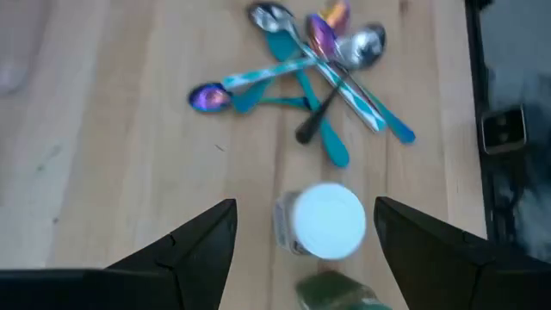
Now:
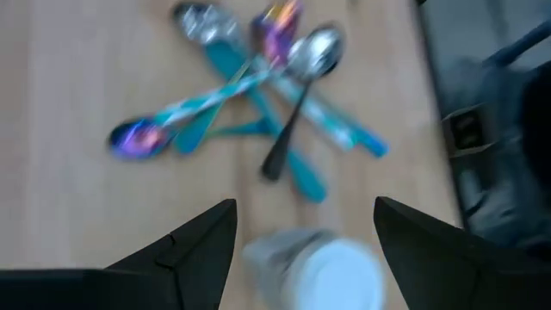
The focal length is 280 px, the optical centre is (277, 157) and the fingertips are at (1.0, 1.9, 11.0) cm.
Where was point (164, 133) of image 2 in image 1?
[226, 96]
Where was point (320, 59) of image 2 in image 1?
[361, 53]
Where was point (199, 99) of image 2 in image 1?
[255, 74]
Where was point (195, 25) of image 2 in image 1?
[263, 17]
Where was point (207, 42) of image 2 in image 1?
[270, 31]
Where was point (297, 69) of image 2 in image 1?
[341, 59]
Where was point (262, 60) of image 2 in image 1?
[311, 49]
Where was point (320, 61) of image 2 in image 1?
[361, 55]
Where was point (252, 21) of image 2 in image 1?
[307, 17]
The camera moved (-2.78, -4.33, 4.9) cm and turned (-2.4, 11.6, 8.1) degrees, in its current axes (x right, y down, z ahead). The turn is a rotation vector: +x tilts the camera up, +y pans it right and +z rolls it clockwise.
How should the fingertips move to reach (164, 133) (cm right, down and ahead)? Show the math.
In image 1: (226, 96)
Lens distortion: small
Corrected for the turn = (226, 96) rotated by (2.4, -11.6, -8.1) degrees = (154, 92)
Shift in y = 92 - 133 = -41 px
Pixels from centre = 92 - 157 = -65 px
Depth = (focal length · move down - pixels from centre · move ahead) / shift = (280 · (-4.33) - (-65) · 4.9) / (-41) = (-1212.4 - (-318.5)) / (-41) = -893.9 / (-41) = 21.8 cm
Right of the camera = (x - centre x) · depth / focal length = (164 - 277) · 21.8 / 280 = -8.8 cm
Down from the camera = (y - centre y) · depth / focal length = (133 - 157) · 21.8 / 280 = -1.9 cm
Offset = (right, down, depth) - fingertips = (-8.8, -1.9, 21.8) - (1.0, 1.9, 11.0) = (-9.8, -3.8, 10.8) cm
Would the fingertips close on that exact spot? no
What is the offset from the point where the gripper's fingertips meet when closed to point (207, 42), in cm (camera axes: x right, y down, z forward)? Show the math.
In image 1: (270, 31)
Lens distortion: small
Corrected for the turn = (270, 31) rotated by (2.4, -11.6, -8.1) degrees = (192, 19)
Shift in y = 19 - 42 = -23 px
Pixels from centre = 19 - 157 = -138 px
Depth = (focal length · move down - pixels from centre · move ahead) / shift = (280 · (-4.33) - (-138) · 4.9) / (-23) = (-1212.4 - (-676.2)) / (-23) = -536.2 / (-23) = 23.3 cm
Right of the camera = (x - centre x) · depth / focal length = (207 - 277) · 23.3 / 280 = -5.8 cm
Down from the camera = (y - centre y) · depth / focal length = (42 - 157) · 23.3 / 280 = -9.6 cm
Offset = (right, down, depth) - fingertips = (-5.8, -9.6, 23.3) - (1.0, 1.9, 11.0) = (-6.8, -11.5, 12.3) cm
Would the fingertips close on that exact spot? no
